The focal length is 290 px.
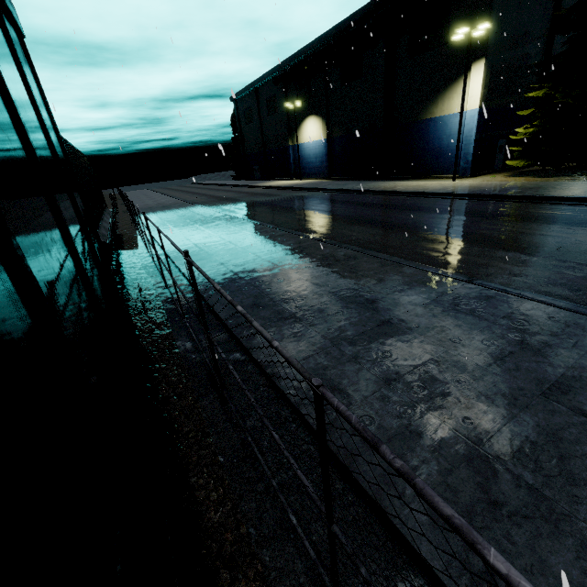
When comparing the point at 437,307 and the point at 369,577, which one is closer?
the point at 369,577

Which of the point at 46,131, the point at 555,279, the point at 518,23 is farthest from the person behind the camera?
the point at 518,23

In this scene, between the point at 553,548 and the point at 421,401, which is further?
the point at 421,401

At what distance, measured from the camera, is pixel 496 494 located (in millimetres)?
2637

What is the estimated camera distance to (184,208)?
2592cm

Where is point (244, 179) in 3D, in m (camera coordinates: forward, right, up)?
(71.62, -11.97, 27.87)

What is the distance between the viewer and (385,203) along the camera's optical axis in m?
19.0

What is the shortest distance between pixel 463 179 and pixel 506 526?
28.8 metres

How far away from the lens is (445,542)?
7.75 ft

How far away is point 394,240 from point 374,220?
12.8 ft

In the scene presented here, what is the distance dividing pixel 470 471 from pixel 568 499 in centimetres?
73

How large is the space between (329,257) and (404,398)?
6.08 metres

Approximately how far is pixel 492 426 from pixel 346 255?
6606mm

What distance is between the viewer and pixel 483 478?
9.11 ft

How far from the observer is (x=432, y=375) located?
13.4 ft

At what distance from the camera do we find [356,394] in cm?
390

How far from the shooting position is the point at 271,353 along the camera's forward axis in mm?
4949

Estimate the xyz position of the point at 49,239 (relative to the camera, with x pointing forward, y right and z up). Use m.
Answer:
(1.75, -1.45, 0.32)

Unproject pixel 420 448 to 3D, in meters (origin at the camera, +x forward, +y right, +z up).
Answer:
(3.11, 1.35, -1.65)

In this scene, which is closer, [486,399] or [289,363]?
[289,363]

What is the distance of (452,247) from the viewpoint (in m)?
9.72

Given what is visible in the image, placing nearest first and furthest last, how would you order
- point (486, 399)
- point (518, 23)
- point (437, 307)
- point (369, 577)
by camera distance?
point (369, 577)
point (486, 399)
point (437, 307)
point (518, 23)

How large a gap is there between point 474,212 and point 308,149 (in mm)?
35858
